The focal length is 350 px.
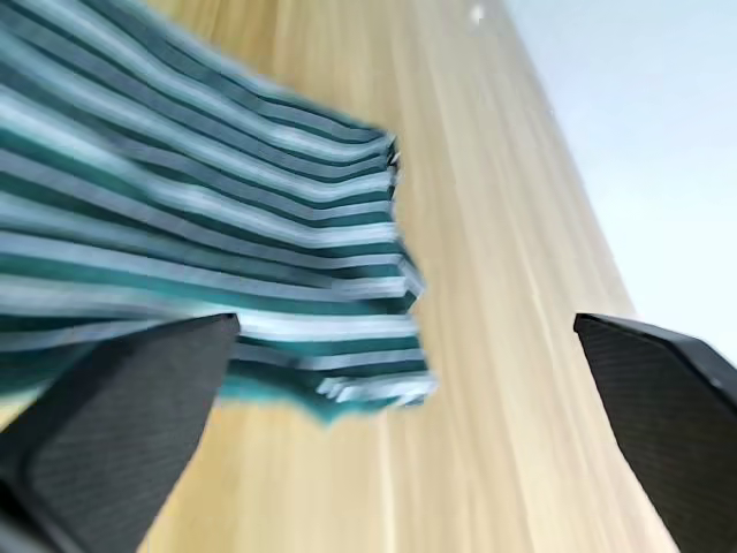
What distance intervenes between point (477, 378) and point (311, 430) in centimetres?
16.3

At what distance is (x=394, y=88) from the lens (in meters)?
0.402

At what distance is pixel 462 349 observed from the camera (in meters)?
0.303

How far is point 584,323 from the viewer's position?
0.092 meters

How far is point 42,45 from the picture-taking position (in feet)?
0.596

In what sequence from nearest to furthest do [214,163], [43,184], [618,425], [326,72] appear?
[618,425] < [43,184] < [214,163] < [326,72]

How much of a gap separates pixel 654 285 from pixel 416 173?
0.474 m

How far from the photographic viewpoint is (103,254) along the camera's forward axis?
0.165 metres

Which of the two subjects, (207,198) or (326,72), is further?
(326,72)

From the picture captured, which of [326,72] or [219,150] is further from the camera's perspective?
[326,72]

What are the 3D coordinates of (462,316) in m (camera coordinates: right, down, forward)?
(0.077, 0.017, 0.321)

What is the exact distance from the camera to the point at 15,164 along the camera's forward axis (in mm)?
156

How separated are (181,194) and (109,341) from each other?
17.2cm

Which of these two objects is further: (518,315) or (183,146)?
(518,315)

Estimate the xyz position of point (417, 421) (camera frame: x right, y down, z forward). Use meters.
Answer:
(0.027, 0.085, 0.241)

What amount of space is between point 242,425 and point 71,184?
0.144 m

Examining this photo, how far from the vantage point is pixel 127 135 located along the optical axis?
19.8 centimetres

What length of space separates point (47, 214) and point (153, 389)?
157mm

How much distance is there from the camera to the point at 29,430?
0.046 meters

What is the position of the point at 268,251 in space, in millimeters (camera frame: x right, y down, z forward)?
(-70, -29, 223)

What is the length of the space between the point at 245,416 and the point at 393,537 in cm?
10.7

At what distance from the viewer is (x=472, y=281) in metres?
0.350

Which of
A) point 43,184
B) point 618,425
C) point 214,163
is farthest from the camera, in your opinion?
point 214,163
